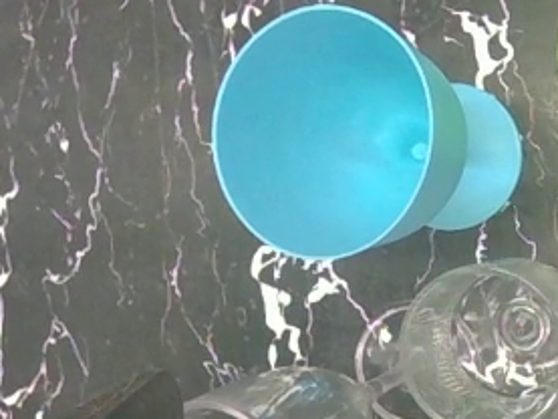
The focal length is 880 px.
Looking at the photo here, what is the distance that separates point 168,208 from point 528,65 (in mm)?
222

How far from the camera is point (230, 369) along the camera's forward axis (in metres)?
0.51

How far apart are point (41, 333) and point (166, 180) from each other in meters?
0.13

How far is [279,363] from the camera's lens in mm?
494

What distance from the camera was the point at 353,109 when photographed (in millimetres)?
373

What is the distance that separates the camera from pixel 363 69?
0.35 meters

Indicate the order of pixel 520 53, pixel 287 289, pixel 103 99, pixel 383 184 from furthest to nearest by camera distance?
pixel 103 99, pixel 287 289, pixel 520 53, pixel 383 184

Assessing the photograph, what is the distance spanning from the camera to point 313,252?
0.31 metres

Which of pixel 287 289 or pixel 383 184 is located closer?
pixel 383 184

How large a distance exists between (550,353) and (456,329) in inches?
1.52

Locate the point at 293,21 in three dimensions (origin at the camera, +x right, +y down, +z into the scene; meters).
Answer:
(0.006, -0.064, 0.306)

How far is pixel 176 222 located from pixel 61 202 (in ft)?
0.27

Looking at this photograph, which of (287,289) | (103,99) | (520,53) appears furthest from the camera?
(103,99)

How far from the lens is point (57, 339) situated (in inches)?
22.21

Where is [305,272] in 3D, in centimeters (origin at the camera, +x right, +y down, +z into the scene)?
(1.6, 3.5, 48.7)

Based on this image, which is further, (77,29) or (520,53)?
(77,29)

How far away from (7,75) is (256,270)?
20.5 cm

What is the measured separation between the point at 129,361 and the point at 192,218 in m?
0.10

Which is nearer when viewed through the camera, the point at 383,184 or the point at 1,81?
the point at 383,184

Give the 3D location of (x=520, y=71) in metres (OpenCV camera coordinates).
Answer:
(0.122, -0.070, 0.431)

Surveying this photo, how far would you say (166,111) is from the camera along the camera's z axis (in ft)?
1.73

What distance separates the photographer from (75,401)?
0.56 meters

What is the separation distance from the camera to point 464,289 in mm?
333
